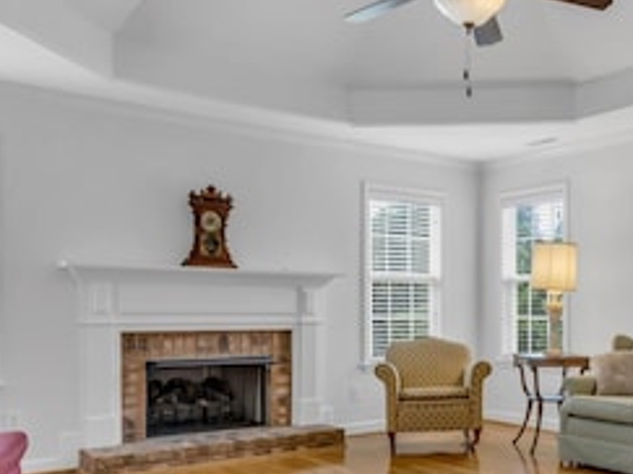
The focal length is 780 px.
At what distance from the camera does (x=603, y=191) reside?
683 cm

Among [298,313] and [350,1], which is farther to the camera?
[298,313]

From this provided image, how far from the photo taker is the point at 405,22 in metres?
6.26

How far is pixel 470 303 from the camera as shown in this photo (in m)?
8.05

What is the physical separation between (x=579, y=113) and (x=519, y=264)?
6.18ft

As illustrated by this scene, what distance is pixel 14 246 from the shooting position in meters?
6.13

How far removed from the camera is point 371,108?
6901 millimetres

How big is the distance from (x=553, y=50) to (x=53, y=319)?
4293 millimetres

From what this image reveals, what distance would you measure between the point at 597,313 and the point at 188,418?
373 centimetres

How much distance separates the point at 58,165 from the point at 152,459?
2.26 m

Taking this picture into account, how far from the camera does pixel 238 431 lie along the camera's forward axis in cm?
668

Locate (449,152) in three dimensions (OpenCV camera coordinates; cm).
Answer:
(133, -82, 775)

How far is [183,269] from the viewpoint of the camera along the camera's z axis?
6497mm

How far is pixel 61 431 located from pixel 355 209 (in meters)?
3.12

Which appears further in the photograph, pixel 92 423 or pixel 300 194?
pixel 300 194

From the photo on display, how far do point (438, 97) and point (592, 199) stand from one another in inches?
65.9

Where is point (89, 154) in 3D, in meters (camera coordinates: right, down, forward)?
(-1.62, -0.58, 6.47)

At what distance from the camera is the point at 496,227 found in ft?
26.1

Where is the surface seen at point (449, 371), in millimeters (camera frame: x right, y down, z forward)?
(1181, 1188, 6789)

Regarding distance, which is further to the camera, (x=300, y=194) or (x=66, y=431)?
(x=300, y=194)

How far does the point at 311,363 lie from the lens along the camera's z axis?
710cm
